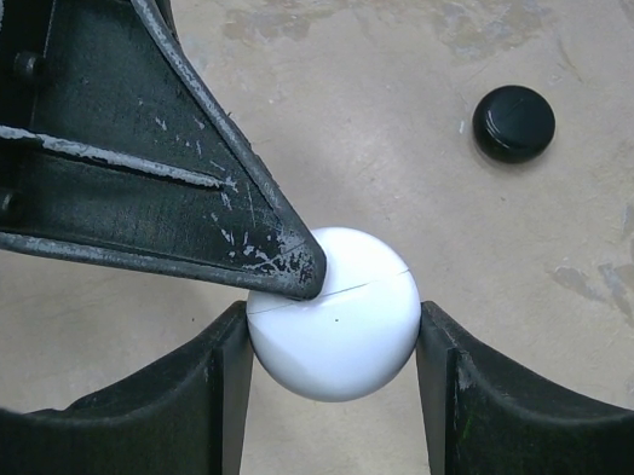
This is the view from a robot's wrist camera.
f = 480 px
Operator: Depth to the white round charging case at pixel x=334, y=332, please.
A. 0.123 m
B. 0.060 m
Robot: A
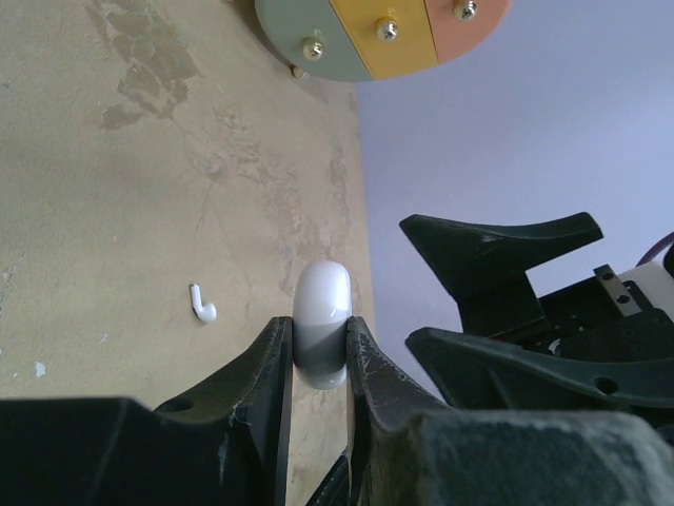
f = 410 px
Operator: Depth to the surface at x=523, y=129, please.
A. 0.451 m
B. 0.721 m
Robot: B
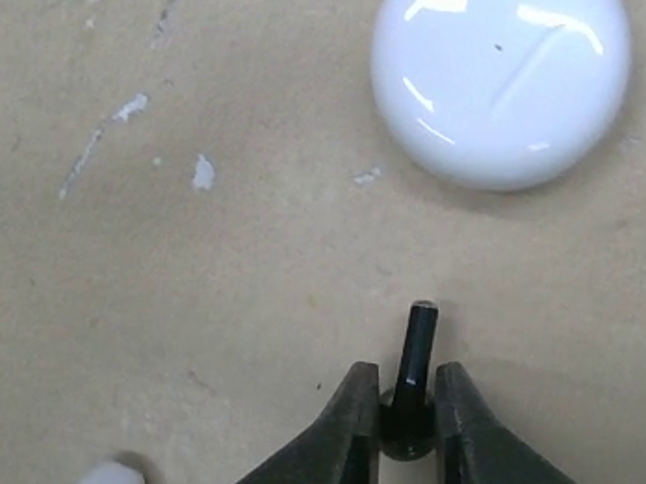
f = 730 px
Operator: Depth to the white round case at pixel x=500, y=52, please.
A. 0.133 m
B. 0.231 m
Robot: A
